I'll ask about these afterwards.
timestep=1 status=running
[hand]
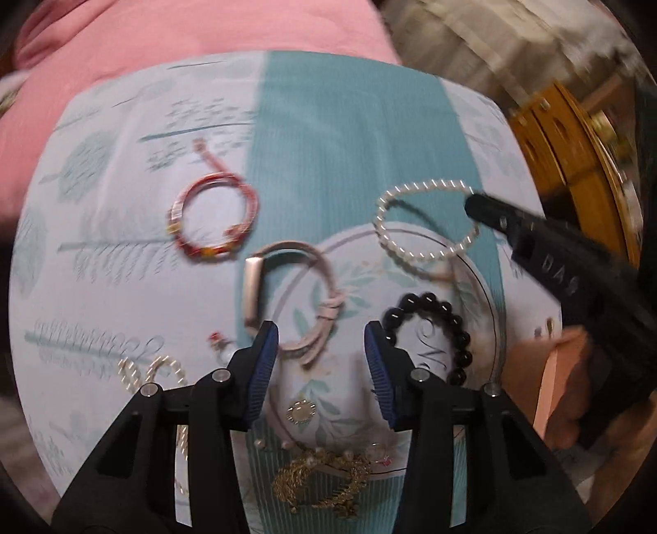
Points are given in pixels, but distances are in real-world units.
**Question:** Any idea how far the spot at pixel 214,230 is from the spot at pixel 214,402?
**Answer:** Estimated: 12.0 centimeters.

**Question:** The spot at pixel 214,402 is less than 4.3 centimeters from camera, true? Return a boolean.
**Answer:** False

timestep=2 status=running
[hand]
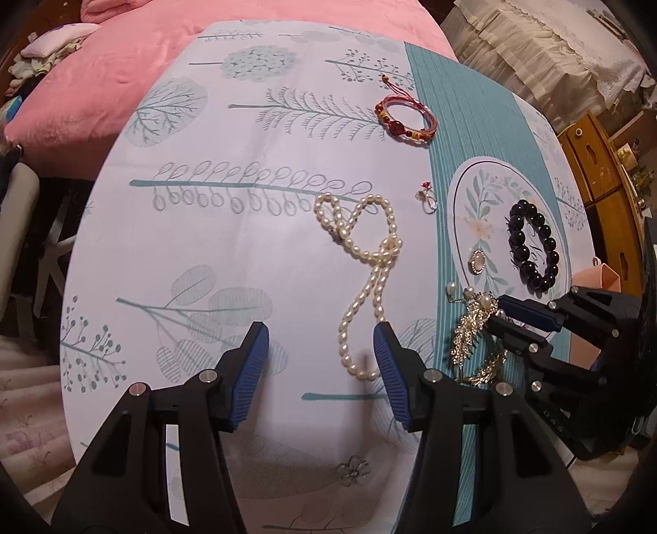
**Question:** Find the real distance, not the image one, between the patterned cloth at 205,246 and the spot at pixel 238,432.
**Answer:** ~11.9 centimeters

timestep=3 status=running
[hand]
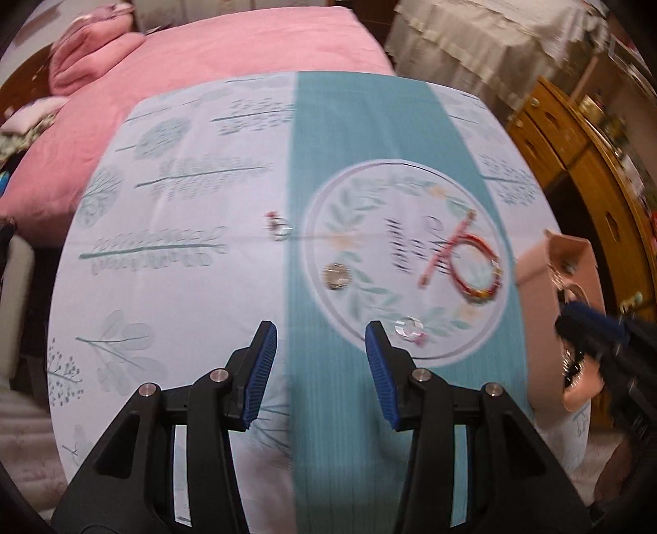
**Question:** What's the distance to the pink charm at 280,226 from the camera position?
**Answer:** 21.0 centimeters from the camera.

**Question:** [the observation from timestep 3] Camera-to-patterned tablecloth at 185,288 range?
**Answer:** Close to 18.3 centimeters.

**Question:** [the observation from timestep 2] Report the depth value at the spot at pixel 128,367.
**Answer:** Somewhere near 11.9 centimeters.

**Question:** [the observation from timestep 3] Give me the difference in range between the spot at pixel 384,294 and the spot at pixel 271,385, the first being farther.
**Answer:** Just about 3.1 centimeters.

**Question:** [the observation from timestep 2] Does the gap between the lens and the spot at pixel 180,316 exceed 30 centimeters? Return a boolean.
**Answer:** False

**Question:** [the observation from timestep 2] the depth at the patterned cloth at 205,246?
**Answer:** About 14.9 centimeters from the camera.

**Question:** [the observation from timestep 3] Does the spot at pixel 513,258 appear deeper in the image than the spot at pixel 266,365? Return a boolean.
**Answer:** True

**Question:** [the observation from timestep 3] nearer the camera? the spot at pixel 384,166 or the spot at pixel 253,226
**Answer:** The spot at pixel 253,226 is nearer.

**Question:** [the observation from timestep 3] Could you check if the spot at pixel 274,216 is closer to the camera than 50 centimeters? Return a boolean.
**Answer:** True

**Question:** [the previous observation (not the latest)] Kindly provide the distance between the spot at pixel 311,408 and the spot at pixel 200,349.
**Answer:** It comes to 7.6 centimeters.

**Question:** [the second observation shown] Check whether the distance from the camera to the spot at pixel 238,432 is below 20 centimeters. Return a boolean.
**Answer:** True

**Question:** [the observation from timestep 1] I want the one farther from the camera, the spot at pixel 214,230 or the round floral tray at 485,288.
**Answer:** The more distant is the round floral tray at 485,288.

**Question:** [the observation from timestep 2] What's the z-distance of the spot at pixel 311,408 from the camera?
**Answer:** Estimated at 13.3 centimeters.

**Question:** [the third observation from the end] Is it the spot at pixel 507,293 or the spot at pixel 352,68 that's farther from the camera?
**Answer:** That's the spot at pixel 352,68.

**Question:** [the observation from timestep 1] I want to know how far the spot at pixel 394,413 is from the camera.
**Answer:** About 6.5 centimeters from the camera.

